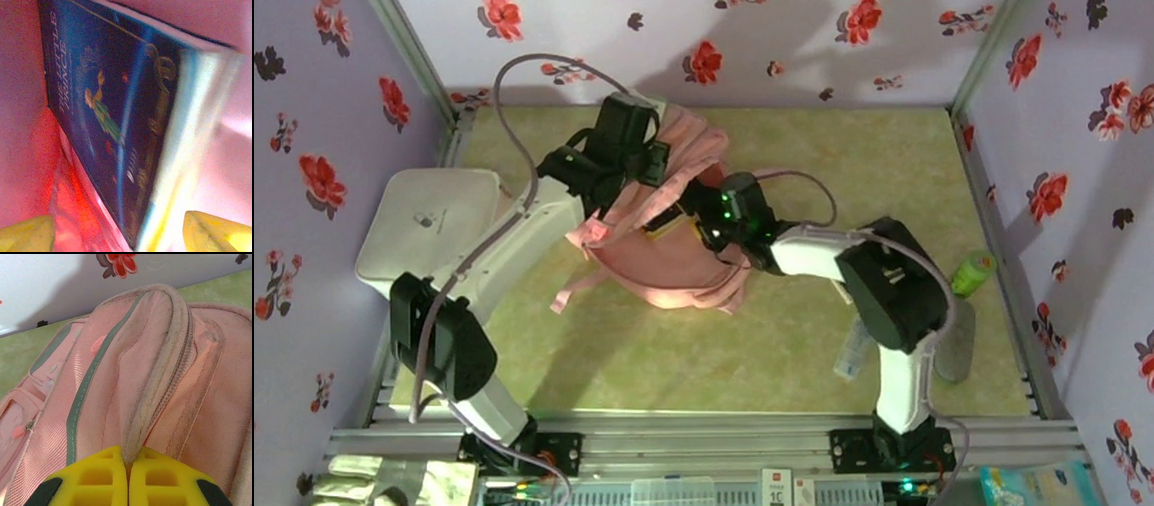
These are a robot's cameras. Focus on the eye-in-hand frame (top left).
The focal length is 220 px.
- What's the spacing between the jaw tips and the dark blue book at [113, 113]?
- 6.0 cm
